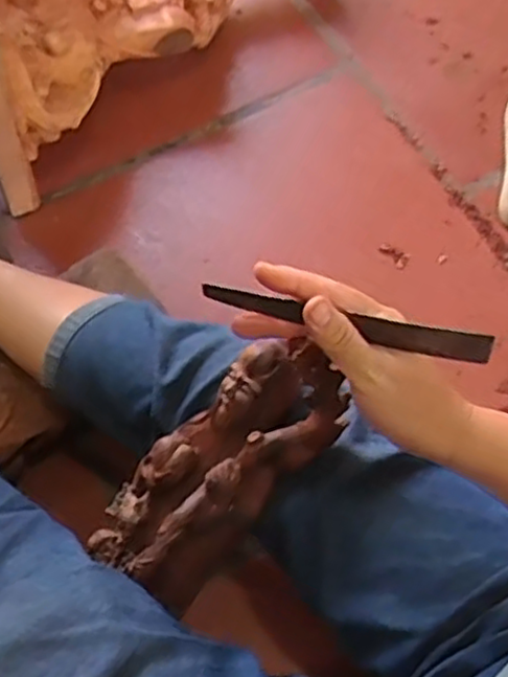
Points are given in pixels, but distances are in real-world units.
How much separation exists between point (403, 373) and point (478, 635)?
18.9 cm

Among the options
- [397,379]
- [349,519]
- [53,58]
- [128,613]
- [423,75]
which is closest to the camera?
[397,379]

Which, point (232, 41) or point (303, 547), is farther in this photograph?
point (232, 41)

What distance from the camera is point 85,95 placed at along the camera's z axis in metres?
0.897

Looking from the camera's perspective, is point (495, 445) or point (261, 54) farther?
point (261, 54)

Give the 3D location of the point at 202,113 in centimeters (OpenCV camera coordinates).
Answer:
(-6.7, -28.5, 100.9)

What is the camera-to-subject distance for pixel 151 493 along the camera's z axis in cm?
50.9

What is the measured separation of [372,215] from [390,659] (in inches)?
21.01

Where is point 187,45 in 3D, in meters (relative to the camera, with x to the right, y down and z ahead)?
(-0.080, -0.343, 0.944)

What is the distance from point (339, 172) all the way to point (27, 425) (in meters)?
0.464

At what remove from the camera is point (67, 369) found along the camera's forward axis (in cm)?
60.7

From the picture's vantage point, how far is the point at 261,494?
1.714ft

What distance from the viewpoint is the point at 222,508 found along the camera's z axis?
50.4cm

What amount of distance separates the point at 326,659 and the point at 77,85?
0.680 metres

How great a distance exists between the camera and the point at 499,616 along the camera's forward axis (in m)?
0.453

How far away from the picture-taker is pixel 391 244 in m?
0.855

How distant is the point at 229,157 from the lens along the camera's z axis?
2.993ft

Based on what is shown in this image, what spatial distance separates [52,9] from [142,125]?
0.165 metres

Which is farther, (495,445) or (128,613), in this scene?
(128,613)

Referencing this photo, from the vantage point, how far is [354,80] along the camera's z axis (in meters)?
0.978

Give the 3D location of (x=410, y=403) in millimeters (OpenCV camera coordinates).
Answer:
(87, 37, 403)

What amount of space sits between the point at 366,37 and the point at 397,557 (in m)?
0.735

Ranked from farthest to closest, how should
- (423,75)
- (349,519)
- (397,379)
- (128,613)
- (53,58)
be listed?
(423,75)
(53,58)
(349,519)
(128,613)
(397,379)
